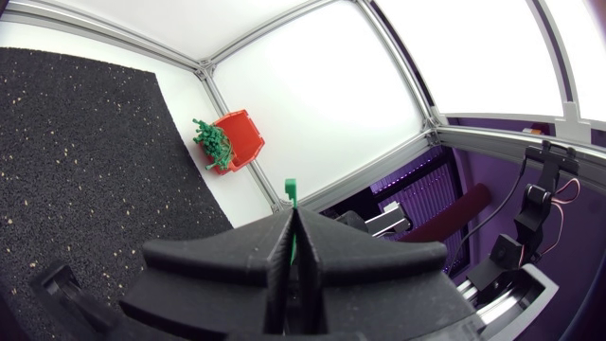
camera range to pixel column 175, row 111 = 20.6 in
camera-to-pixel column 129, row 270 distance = 7.4 in
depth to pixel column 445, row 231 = 76.7 in
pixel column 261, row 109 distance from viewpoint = 33.5 in
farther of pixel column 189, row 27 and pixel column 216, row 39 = pixel column 216, row 39
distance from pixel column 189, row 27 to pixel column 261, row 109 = 17.0 in
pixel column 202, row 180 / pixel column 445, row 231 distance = 103.1 in
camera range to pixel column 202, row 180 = 18.9 in
